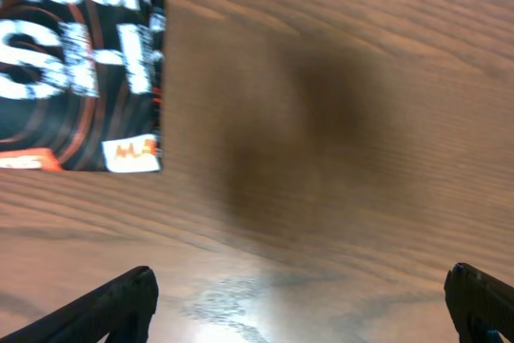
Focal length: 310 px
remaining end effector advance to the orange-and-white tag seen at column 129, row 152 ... 12.7 cm
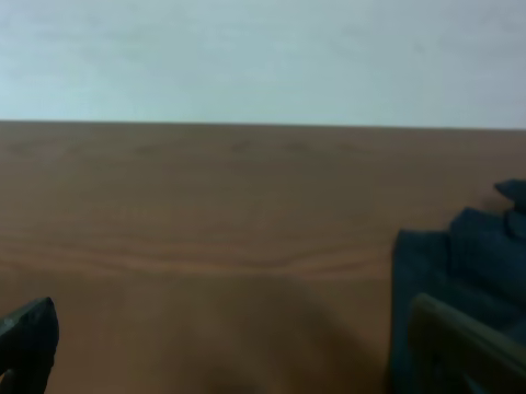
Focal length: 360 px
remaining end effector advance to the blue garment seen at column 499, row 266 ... 16.7 cm
